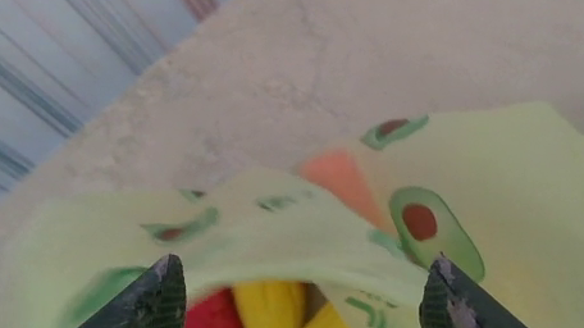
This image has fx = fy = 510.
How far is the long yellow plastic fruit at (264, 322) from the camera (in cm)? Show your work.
Actual span ≈ 3.5 cm
Edge pixels: (242, 322), (302, 322)
Span in the image = 302 − 242 = 60 px
Distance = focal length × actual span ÷ span in the image = 510 × 3.5 ÷ 60 = 29.8 cm
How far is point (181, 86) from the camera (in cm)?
52.1
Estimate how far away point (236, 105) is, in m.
0.469
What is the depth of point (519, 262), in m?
0.272
